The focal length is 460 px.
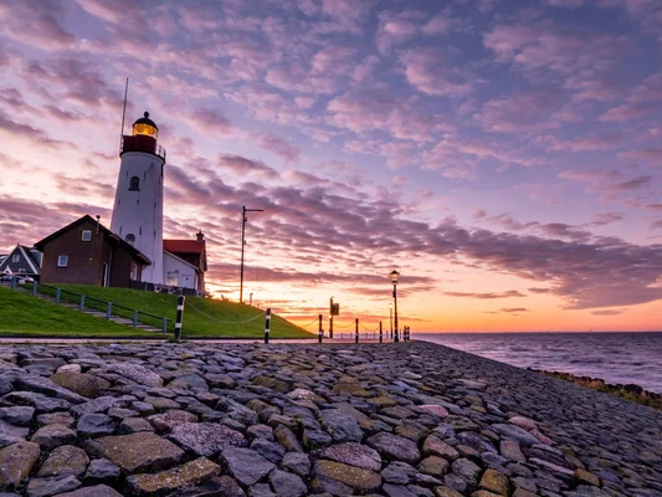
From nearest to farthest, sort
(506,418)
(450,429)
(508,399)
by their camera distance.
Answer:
(450,429), (506,418), (508,399)

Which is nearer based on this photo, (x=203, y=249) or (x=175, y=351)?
(x=175, y=351)

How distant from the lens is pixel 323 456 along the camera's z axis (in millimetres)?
5097

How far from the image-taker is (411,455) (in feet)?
18.7

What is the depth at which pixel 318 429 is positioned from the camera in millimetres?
5716

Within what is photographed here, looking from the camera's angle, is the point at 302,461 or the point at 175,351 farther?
the point at 175,351

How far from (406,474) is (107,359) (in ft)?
16.3

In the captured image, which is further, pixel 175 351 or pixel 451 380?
pixel 451 380

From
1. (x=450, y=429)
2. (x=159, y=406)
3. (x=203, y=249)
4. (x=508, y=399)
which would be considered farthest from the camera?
(x=203, y=249)

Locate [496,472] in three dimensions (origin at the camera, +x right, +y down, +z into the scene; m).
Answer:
(2.04, 2.78, 5.72)

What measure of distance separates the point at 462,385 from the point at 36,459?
909cm

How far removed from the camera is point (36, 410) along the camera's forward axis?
4584 mm

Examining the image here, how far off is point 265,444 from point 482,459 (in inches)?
119

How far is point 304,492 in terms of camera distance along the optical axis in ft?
13.9

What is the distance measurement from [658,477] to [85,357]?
9767 millimetres

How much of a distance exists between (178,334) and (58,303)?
15.3 metres

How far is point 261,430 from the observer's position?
5238 mm

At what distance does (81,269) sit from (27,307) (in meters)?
16.8

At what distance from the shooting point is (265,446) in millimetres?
4881

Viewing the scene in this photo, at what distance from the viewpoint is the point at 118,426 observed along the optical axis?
4.58 metres

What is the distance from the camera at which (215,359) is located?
8.47m

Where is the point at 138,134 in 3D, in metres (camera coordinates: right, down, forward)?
(-18.78, -11.06, 43.83)

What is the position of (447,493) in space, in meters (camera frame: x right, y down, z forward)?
(1.23, 2.60, 4.87)
